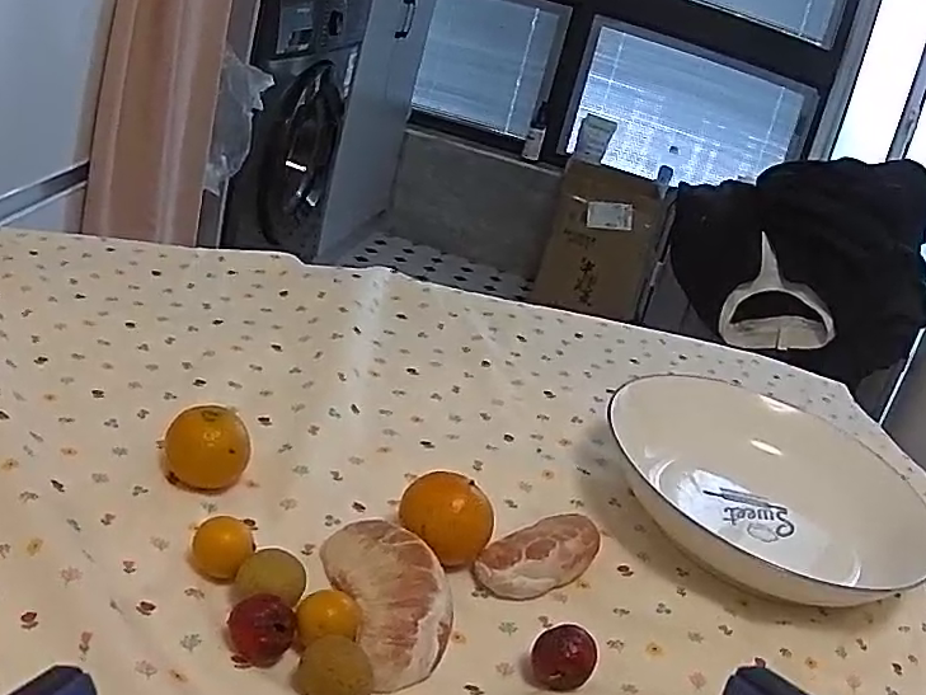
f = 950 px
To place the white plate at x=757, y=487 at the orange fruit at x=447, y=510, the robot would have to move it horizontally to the left in the image.
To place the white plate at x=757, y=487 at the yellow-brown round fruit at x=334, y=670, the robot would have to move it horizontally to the left in the image.
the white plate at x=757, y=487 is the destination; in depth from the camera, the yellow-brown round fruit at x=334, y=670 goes farther
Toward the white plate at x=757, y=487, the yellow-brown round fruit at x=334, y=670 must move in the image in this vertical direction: up.
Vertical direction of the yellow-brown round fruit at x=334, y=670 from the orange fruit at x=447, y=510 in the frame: down
